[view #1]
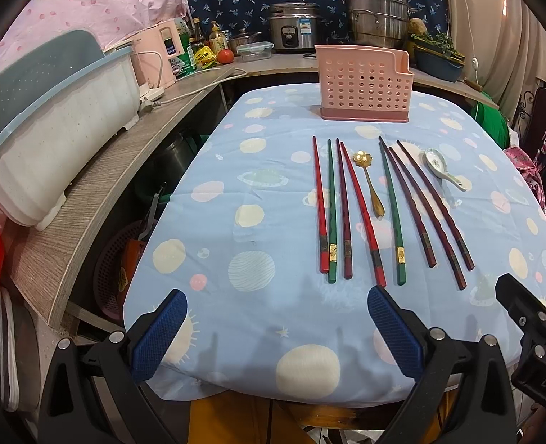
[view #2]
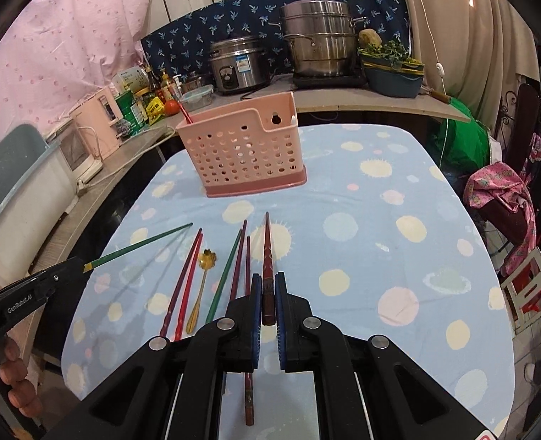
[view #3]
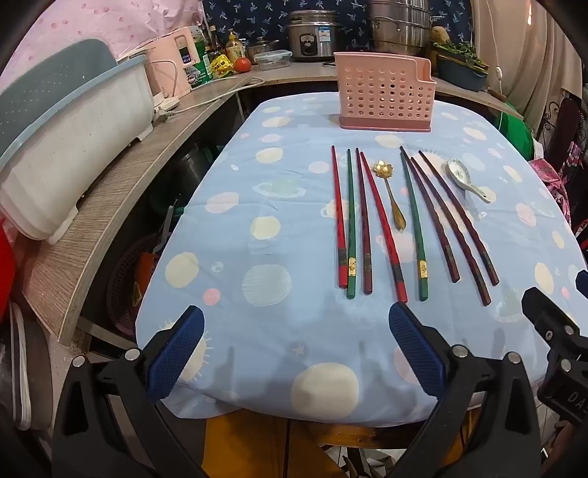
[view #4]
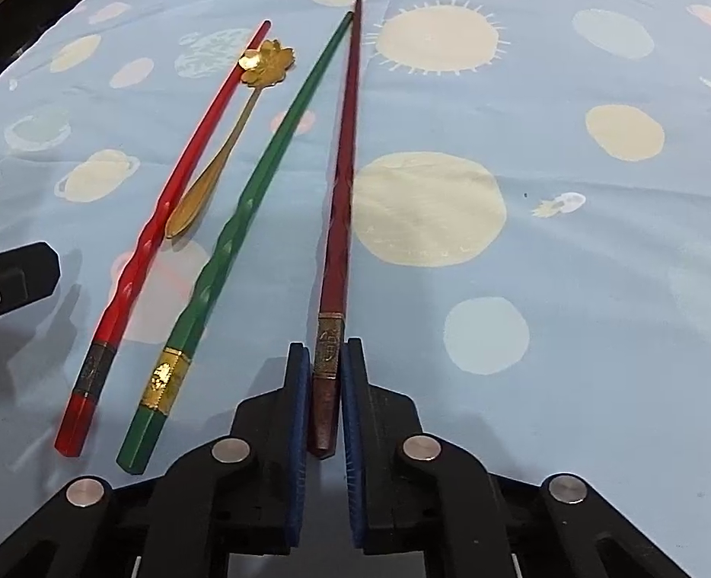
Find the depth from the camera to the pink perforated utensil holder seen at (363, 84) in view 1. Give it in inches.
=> ~12.4 in
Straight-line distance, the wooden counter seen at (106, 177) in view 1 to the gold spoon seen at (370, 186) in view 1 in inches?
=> ~14.9 in
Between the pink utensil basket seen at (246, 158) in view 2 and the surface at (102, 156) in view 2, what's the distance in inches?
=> ~25.2 in
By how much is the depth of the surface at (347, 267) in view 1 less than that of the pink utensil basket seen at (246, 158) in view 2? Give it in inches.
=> 5.3 in
